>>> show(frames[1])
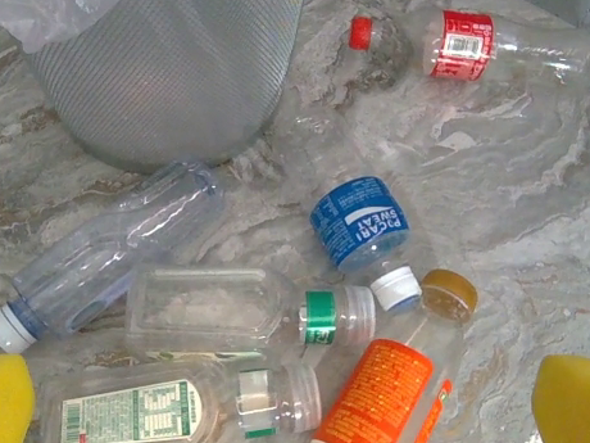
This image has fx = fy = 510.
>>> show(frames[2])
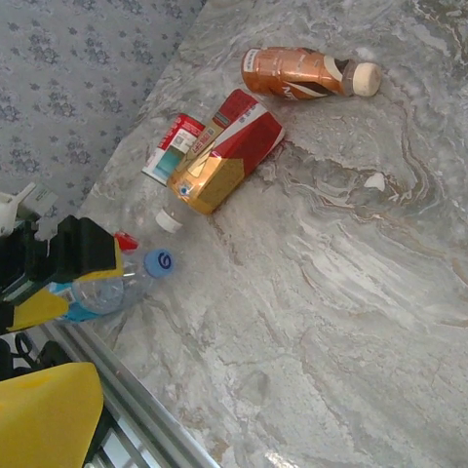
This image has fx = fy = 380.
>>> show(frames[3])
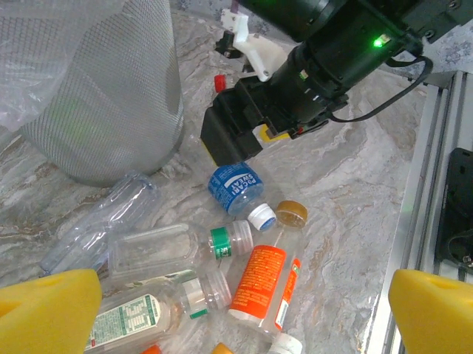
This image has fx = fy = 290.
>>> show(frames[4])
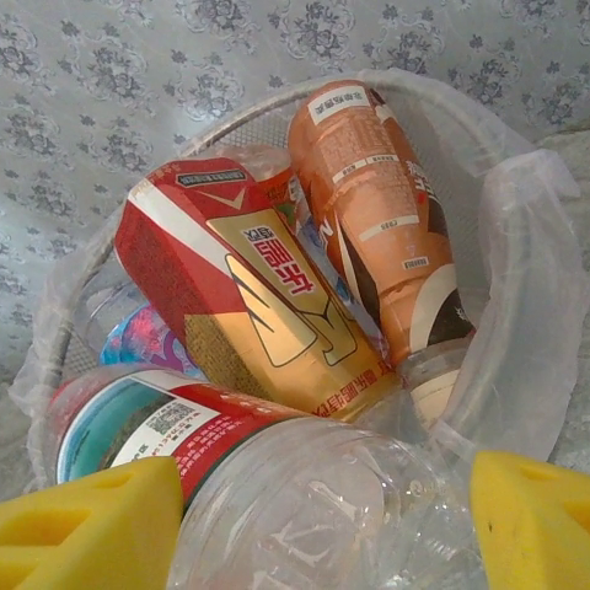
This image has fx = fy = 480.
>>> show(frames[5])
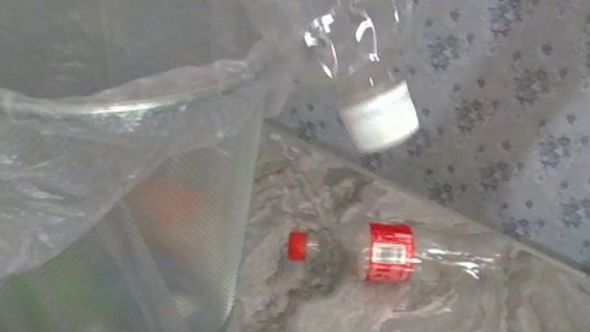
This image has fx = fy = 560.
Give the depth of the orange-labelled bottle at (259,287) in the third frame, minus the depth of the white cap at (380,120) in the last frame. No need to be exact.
61 mm.
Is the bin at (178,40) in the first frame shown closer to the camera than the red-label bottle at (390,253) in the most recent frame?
Yes.
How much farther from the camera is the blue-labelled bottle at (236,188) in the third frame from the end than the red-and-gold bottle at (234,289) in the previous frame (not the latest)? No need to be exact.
166 mm.
